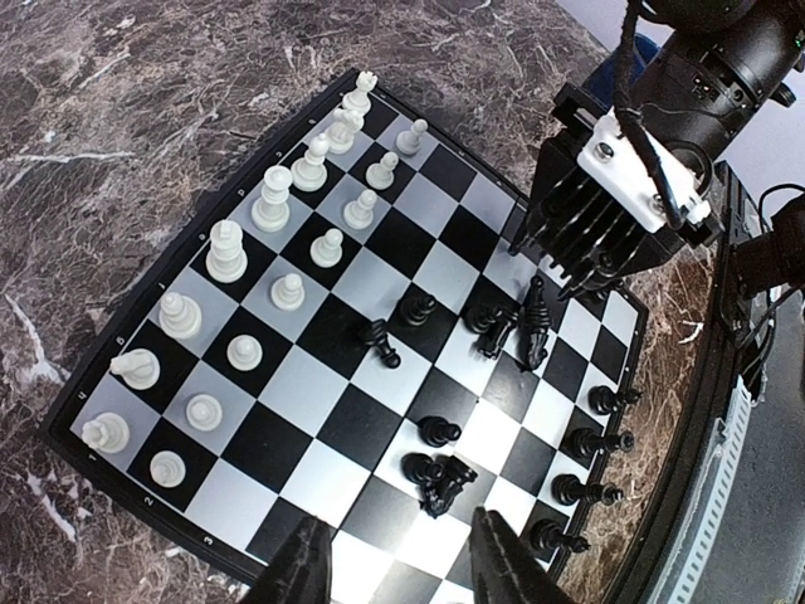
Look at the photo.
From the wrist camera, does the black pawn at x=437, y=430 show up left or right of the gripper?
right
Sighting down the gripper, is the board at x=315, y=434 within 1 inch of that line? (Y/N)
N
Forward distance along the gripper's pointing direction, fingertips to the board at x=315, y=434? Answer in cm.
8.7
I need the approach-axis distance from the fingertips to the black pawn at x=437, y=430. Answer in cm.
9.8
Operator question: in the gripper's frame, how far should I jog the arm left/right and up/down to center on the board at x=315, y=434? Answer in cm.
3.8 to the left / 4.5 down
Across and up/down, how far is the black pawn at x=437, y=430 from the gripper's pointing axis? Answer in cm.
1.9 to the right / 5.1 down
